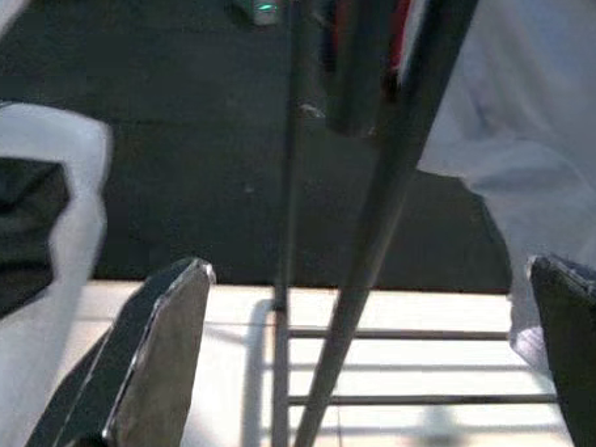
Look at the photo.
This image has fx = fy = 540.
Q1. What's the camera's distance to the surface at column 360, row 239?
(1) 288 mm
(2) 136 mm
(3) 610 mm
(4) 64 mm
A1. (1)

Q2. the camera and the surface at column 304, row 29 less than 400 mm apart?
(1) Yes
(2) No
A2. (2)

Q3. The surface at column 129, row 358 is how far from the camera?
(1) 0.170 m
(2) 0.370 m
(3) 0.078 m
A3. (3)

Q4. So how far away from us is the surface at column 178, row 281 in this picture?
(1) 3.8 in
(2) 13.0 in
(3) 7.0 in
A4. (1)

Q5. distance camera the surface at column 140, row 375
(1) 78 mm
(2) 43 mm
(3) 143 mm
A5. (1)

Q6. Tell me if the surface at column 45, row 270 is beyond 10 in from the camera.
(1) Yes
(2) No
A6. (1)

